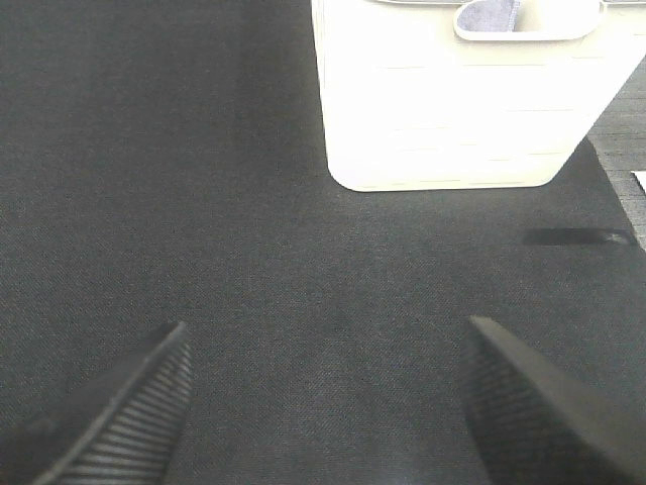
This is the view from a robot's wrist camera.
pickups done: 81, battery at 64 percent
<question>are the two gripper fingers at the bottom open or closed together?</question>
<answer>open, spread apart</answer>
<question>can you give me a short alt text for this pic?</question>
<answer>a gripper reaches over a black cloth surface toward a white plastic basket.</answer>
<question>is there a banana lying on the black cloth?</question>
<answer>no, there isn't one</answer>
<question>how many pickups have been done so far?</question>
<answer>81 pickups have been done so far.</answer>
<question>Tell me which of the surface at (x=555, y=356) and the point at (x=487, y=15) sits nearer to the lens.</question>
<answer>surface at (x=555, y=356)</answer>
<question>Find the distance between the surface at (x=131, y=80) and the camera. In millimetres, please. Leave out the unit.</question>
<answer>523</answer>
